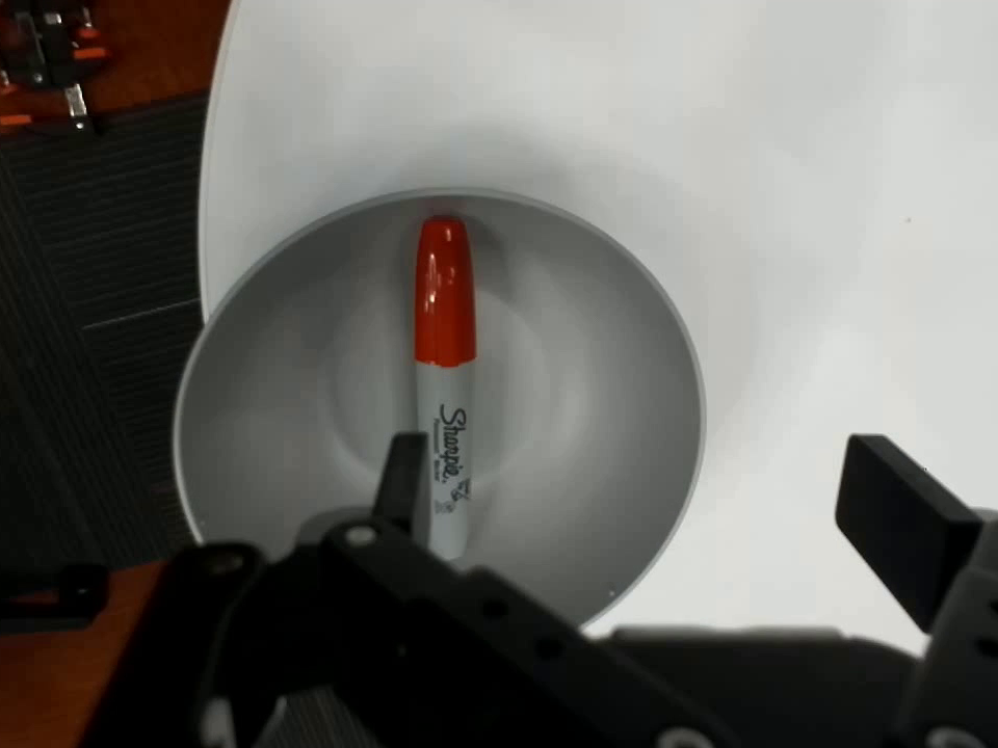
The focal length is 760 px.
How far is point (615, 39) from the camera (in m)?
0.274
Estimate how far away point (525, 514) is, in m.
0.312
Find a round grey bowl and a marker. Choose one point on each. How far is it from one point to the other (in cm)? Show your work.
Round grey bowl: pixel (296, 391), depth ≈ 28.1 cm
Marker: pixel (444, 273), depth ≈ 25.9 cm
Gap in the image plane ≈ 6.9 cm
Depth gap = 28.1 - 25.9 = 2.2 cm
Distance = √(gap in the image plane² + depth gap²) = √(6.9² + 2.2²) = 7.2 cm
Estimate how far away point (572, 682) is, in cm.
7.9
